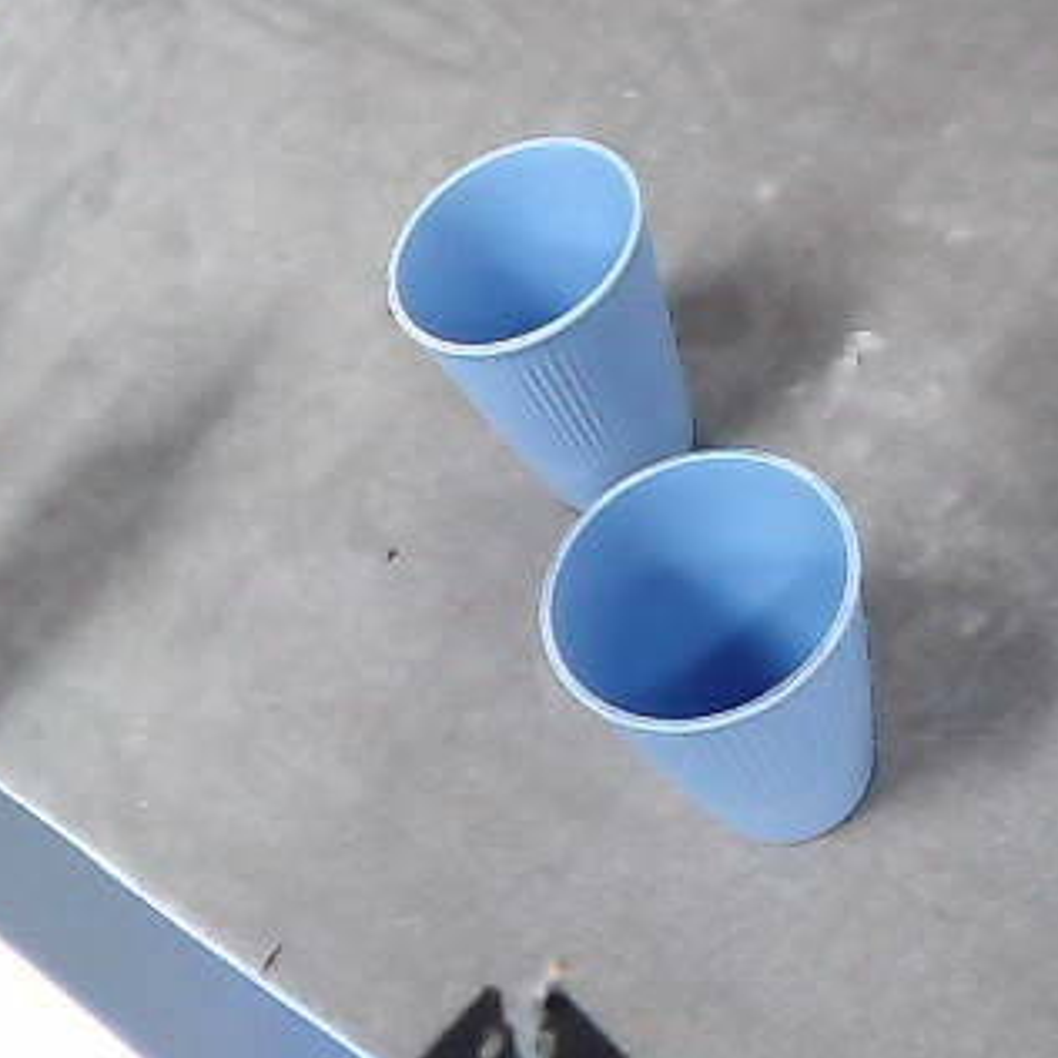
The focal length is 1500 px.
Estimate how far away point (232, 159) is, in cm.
70.4
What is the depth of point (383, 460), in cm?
58.7
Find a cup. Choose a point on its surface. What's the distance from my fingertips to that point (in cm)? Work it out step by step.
Where the fingertips would meet: at (521, 1026), depth ≈ 13.4 cm
Cup: at (530, 289), depth ≈ 51.1 cm
Ahead = object depth − fingertip depth = 51.1 − 13.4 = 37.7 cm
Right of the fingertips ≈ 0.3 cm
Down from the fingertips ≈ -17.7 cm
Straight-line distance = √(ahead² + right² + down²) = √(37.7² + 0.3² + (-17.7)²) = 41.6 cm
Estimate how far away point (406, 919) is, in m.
0.493
